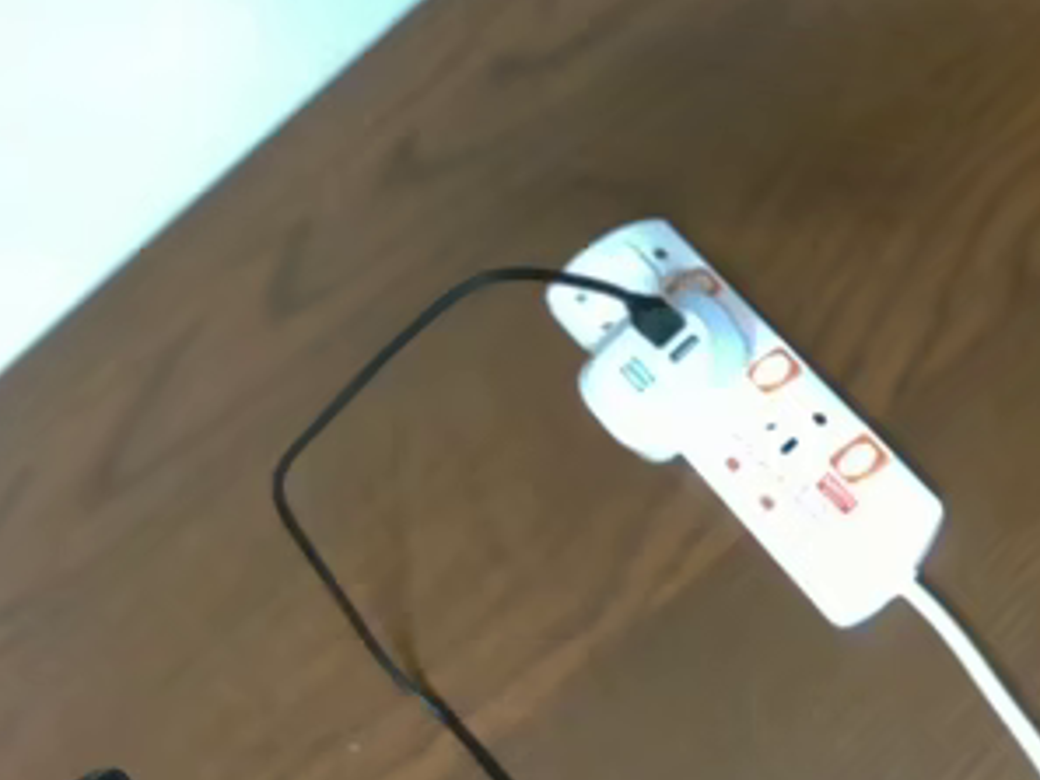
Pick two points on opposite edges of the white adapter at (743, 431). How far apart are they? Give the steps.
Physical size ≈ 20.7 cm
Edges: (572, 260), (901, 589)
Apparent size = √((901 - 572)² + (589 - 260)²) = 465 px
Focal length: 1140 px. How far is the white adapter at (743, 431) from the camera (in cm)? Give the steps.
Depth = focal length · physical size / apparent size = 1140 · 20.7 / 465 = 50.7 cm
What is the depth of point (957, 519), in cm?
47.2
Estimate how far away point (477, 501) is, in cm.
53.3
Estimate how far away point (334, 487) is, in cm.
55.5
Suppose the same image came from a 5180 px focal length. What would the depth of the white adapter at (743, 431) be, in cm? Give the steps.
Depth = focal length · physical size / apparent size = 5180 · 20.7 / 465 = 230.6 cm
